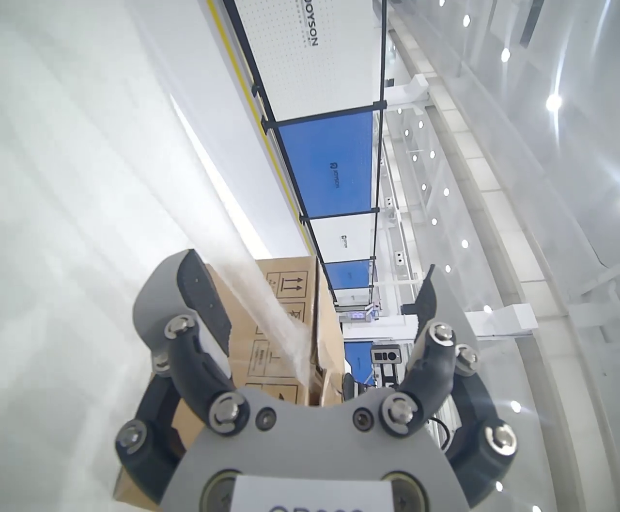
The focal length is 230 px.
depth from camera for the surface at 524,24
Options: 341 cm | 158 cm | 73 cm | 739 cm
341 cm
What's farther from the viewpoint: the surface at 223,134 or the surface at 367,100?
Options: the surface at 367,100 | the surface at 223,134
the surface at 367,100
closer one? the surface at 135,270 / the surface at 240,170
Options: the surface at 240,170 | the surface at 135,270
the surface at 135,270
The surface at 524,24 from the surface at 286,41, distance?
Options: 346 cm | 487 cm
487 cm
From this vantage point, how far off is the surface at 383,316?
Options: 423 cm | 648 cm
648 cm
